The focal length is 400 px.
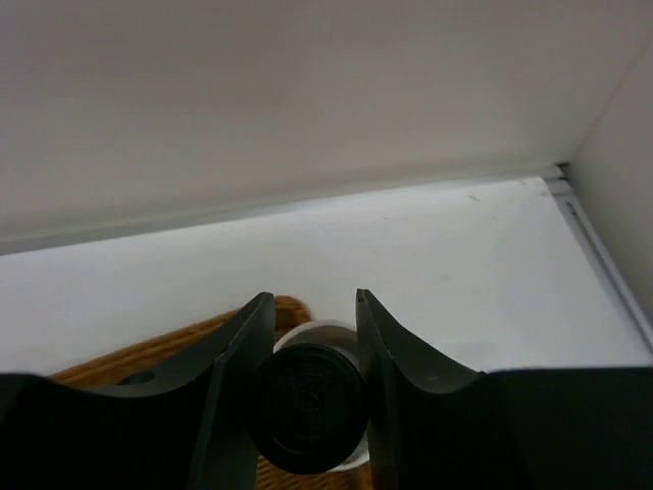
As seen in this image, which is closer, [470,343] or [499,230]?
[470,343]

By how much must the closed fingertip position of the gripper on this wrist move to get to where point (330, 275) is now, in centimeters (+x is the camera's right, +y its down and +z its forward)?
(0.7, 1.5, 36.5)

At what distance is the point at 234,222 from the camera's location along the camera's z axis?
22.28 inches

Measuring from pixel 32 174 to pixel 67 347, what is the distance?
216 millimetres

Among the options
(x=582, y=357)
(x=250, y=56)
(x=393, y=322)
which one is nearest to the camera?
(x=393, y=322)

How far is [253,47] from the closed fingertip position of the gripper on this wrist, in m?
0.329

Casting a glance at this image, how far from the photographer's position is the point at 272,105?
0.452 meters

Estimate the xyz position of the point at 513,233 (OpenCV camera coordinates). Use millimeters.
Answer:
(247, -20, 532)

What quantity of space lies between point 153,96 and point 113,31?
7.2cm

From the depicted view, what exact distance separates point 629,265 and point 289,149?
0.461 meters

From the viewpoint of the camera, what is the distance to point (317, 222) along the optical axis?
0.559 metres

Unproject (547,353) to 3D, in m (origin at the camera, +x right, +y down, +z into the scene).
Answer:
(0.247, 0.119, 0.449)

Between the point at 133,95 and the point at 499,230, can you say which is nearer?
the point at 133,95

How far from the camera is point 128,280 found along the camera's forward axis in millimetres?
526

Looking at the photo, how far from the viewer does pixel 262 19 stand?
367 millimetres

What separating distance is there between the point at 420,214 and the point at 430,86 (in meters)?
0.170

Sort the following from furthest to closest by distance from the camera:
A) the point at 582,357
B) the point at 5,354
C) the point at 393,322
the point at 5,354, the point at 582,357, the point at 393,322

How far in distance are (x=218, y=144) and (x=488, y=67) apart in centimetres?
32.5

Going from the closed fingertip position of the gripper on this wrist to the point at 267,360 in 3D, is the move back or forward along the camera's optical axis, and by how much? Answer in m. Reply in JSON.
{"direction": "back", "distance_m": 0.051}

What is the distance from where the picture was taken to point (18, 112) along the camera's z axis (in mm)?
412

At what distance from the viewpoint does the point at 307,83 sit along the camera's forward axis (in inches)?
17.05

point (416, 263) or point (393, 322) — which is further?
point (416, 263)

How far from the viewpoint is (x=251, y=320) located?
0.365 feet

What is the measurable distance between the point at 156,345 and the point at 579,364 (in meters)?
0.459

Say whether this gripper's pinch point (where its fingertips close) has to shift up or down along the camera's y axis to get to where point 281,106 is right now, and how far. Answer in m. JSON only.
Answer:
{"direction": "up", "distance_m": 0.180}

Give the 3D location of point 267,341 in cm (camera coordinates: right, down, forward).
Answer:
(-2.0, 3.1, 13.3)

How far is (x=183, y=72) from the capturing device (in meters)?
0.400
